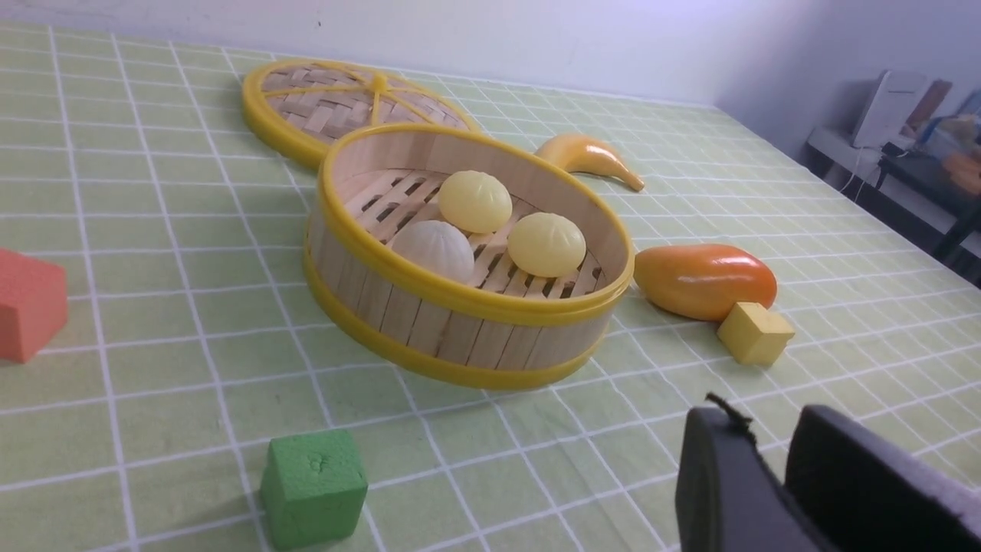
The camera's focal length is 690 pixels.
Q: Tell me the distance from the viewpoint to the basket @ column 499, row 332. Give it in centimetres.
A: 38.5 cm
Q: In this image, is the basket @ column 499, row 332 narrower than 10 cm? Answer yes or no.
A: no
